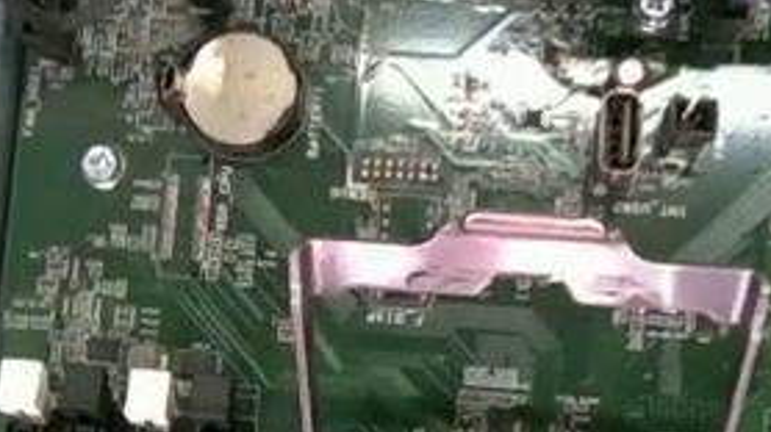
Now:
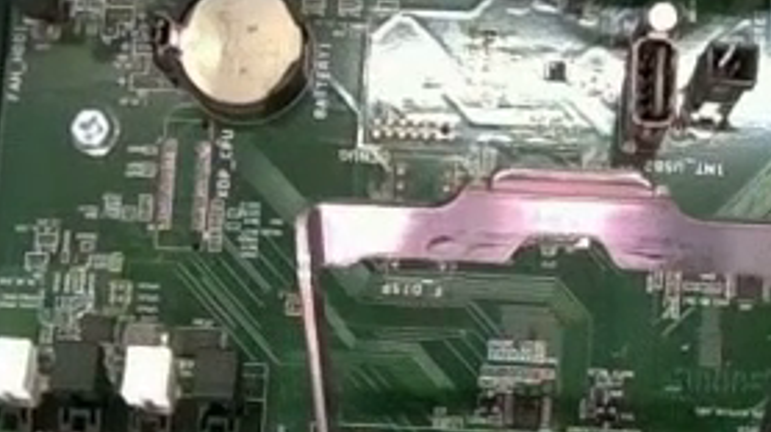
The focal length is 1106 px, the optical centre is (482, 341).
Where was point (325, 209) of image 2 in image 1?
[316, 244]
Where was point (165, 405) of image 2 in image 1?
[163, 424]
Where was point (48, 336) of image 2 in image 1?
[57, 356]
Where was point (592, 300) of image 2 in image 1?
[562, 331]
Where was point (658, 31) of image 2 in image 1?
[626, 86]
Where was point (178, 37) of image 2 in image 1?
[182, 81]
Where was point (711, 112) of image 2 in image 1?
[676, 158]
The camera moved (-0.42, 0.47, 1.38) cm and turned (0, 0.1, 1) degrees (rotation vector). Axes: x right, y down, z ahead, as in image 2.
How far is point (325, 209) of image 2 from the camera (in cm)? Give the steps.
Same point in image 1: (316, 244)
Lens distortion: small
With the camera's turn undone = (316, 244) rotated by (0, -0.1, -1) degrees = (312, 247)
Parallax in y = 247 − 209 = 38 px
Pixels from centre = 247 − 341 = -94 px
Depth = (focal length × move down − pixels from centre × move ahead) / parallax = (1106 × 0.47 − (-94) × 1.38) / 38 = (519.82 − (-129.72)) / 38 = 649.54 / 38 = 17.1 cm
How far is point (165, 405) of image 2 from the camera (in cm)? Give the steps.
Same point in image 1: (163, 424)
Lens distortion: small
With the camera's turn undone = (163, 424) rotated by (0, -0.1, -1) degrees = (162, 430)
Parallax in y = 430 − 405 = 25 px
Pixels from centre = 430 − 341 = 89 px
Depth = (focal length × move down − pixels from centre × move ahead) / parallax = (1106 × 0.47 − 89 × 1.38) / 25 = (519.82 − 122.82) / 25 = 397 / 25 = 15.9 cm
